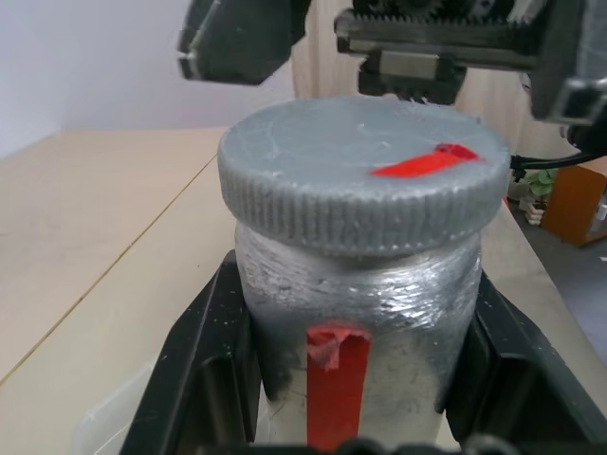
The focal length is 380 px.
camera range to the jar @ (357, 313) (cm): 5.5
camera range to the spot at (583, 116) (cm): 6.2
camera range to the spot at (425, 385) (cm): 6.3
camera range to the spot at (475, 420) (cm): 6.5
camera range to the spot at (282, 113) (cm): 7.2
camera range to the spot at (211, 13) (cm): 7.1
